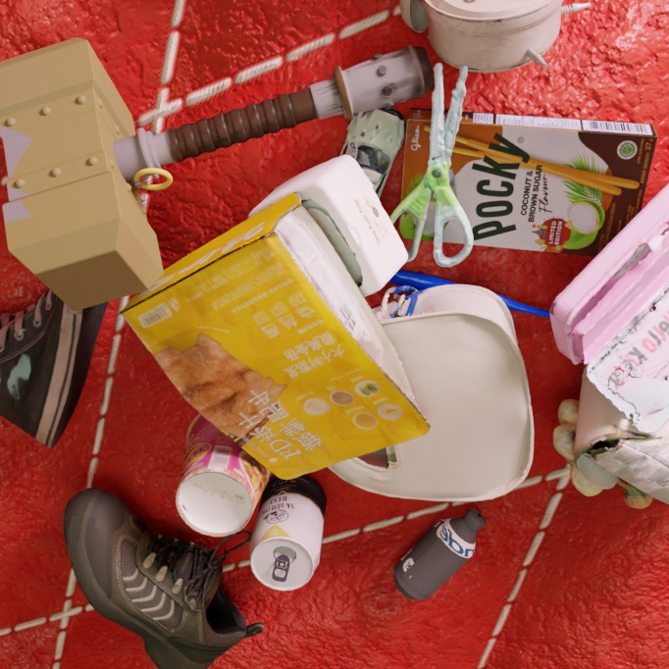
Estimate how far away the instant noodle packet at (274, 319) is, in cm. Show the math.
Edges: (217, 236), (357, 457)
Real span: about 21.5 cm
Span in pixels = sqrt((357 - 217)^2 + (457 - 236)^2) = 262 px
Focal length: about 900 px
Distance from the camera = focal length * real span / span in pixels = 900 * 21.5 / 262 = 73.9 cm
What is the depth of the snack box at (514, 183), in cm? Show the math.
Edges: (401, 174), (645, 191)
Real span: about 19.6 cm
Span in pixels = sqrt((645 - 401)^2 + (191 - 174)^2) = 245 px
Distance from the camera = focal length * real span / span in pixels = 900 * 19.6 / 245 = 72.0 cm
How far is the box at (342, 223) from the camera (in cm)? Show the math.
Edges: (288, 180), (405, 263)
Real span: about 11.8 cm
Span in pixels = sqrt((405 - 288)^2 + (263 - 180)^2) = 143 px
Distance from the camera = focal length * real span / span in pixels = 900 * 11.8 / 143 = 74.3 cm
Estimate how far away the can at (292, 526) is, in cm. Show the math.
Edges: (295, 478), (280, 591)
Real span: about 10.7 cm
Span in pixels = sqrt((295 - 280)^2 + (591 - 478)^2) = 114 px
Distance from the camera = focal length * real span / span in pixels = 900 * 10.7 / 114 = 84.5 cm
